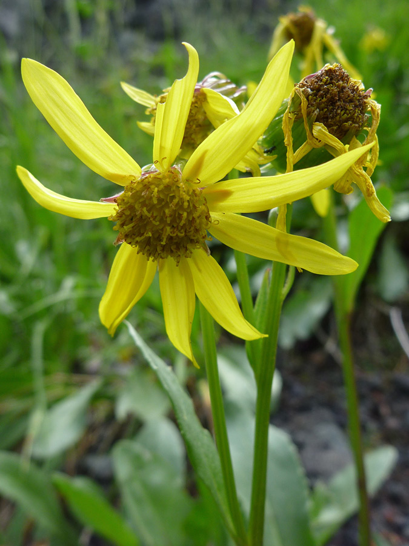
Q1. Please tell me how long the yellow petal at pixel <277, 186> is. Roughly is fine. Don't use digits.
A1. two centimetres

Q2. How wide is the yellow daisy-like flower at pixel <184, 201>, for grasping purposes? Roughly is fine. Don't use digits.
A2. five centimetres

Q3. Tell me how far it is between the green stem at pixel <244, 286> and the green leaf at pixel <189, 426>. Roughly is fine. Don't use digits.
A3. two centimetres

